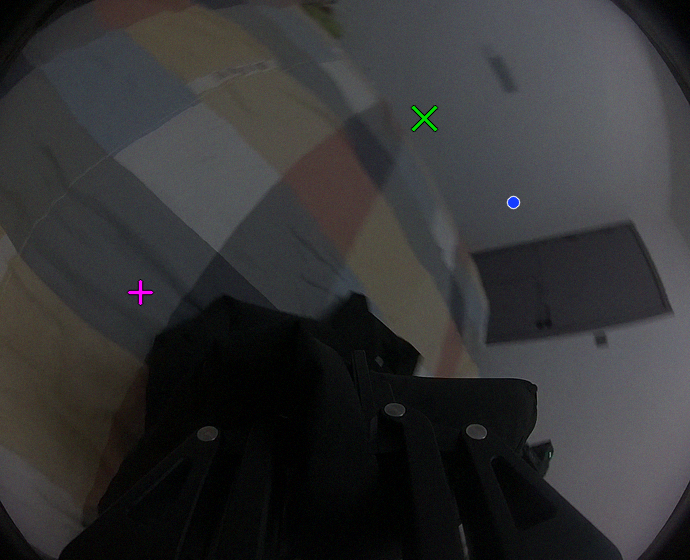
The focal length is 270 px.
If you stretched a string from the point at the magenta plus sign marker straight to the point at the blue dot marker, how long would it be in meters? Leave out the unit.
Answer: 2.16
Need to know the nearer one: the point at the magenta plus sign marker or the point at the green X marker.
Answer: point at the magenta plus sign marker
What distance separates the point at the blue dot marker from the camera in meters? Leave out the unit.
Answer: 1.62
